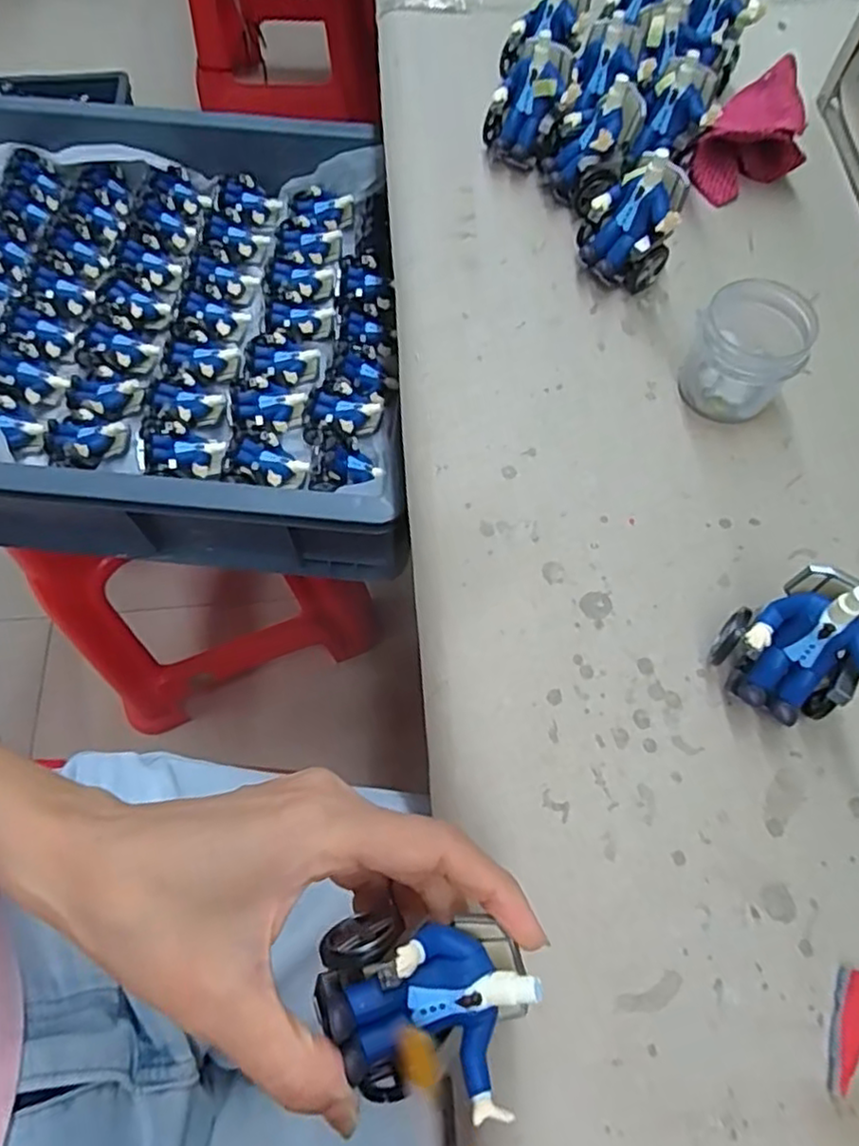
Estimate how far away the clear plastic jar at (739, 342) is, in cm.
34.0
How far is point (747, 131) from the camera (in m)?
0.396
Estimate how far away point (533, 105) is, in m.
0.395
